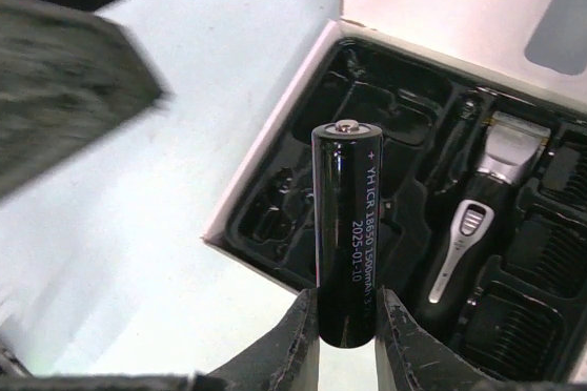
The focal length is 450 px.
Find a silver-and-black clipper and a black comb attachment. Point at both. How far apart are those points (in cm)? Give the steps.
Silver-and-black clipper: at (515, 136), depth ≈ 33.3 cm
Black comb attachment: at (552, 248), depth ≈ 29.9 cm
Offset across the image ≈ 8.4 cm
Depth offset = 33.3 - 29.9 = 3.4 cm
Total distance = √(offset across the image² + depth offset²) = √(8.4² + 3.4²) = 9.1 cm
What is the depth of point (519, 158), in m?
0.32
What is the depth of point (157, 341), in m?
0.39
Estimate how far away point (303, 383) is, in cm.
9.8
